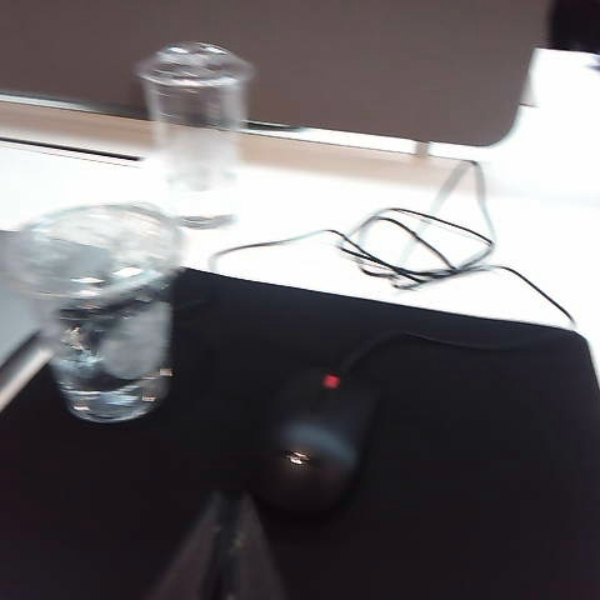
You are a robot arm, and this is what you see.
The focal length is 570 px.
Q: Tell me how much farther the gripper must advance to line up with the coffee cup @ 104,313. Use m.
A: 0.174 m along the approach axis.
Q: Is the coffee cup @ 104,313 positioned to the left or right of the gripper in this frame?
A: Should be left.
